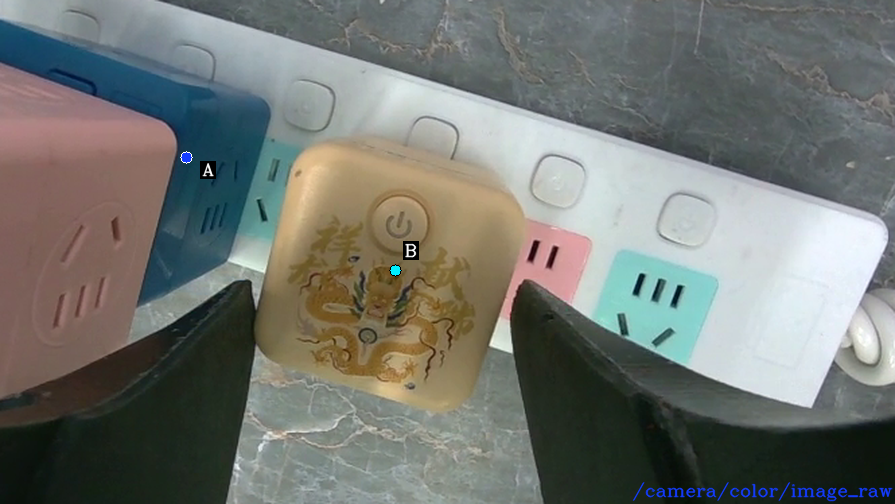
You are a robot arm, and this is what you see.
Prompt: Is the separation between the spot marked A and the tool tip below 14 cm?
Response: yes

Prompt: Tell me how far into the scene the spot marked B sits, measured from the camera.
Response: approximately 13.4 cm

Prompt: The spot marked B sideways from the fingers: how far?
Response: right by 0.3 cm

